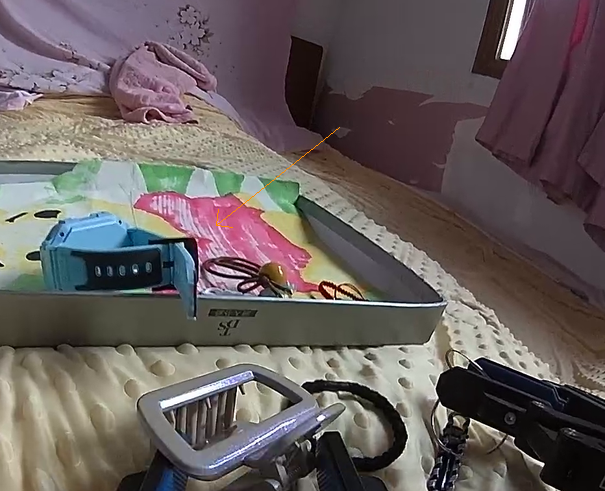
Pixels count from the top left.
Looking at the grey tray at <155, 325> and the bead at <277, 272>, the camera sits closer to the grey tray.
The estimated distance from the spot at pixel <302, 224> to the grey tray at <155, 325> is 27 centimetres.
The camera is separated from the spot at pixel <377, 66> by 160 centimetres.
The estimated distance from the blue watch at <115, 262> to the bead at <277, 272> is 11 centimetres.
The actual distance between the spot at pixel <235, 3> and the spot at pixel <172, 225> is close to 163 centimetres.
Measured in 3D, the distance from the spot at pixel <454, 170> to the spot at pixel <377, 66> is 63 centimetres.
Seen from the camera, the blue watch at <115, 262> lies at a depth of 16 centimetres.
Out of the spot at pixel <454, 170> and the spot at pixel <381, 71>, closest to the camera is the spot at pixel <454, 170>.
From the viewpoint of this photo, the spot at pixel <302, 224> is 42 centimetres away.
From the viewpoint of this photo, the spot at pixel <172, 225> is 33 centimetres away.
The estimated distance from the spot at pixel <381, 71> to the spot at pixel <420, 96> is 27 centimetres.
